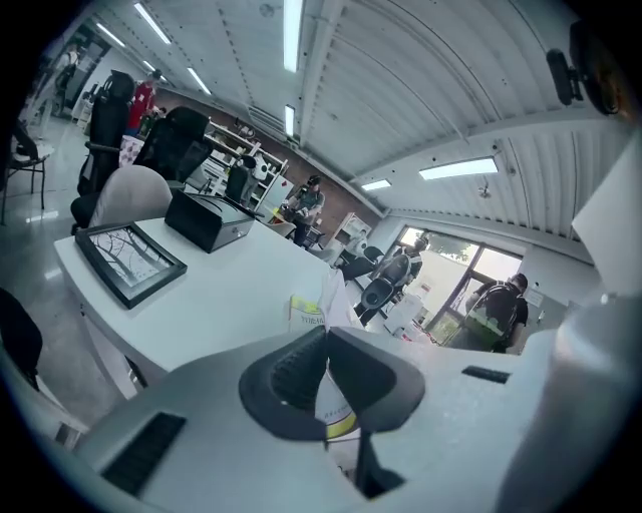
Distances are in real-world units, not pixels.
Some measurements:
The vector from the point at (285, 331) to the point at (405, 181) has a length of 3.789 metres.
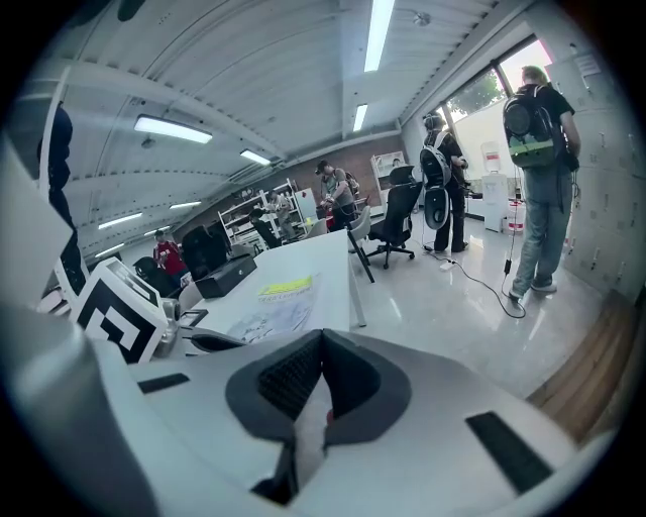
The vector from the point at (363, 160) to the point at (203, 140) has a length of 3.971 metres.
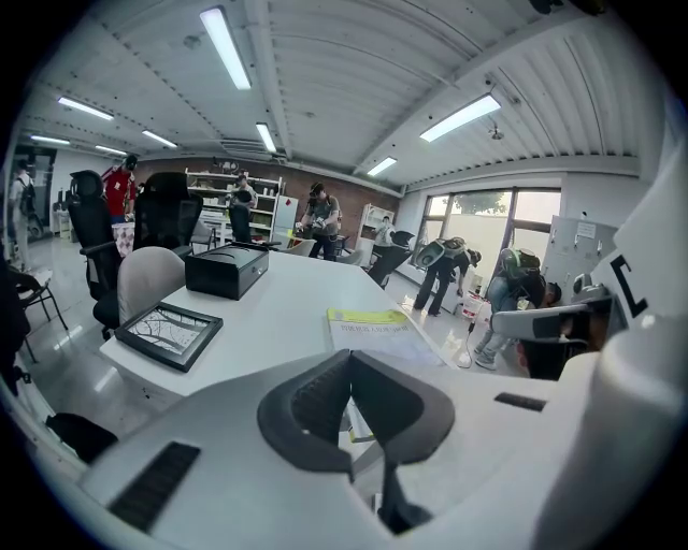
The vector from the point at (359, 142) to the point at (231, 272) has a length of 3.753 metres.
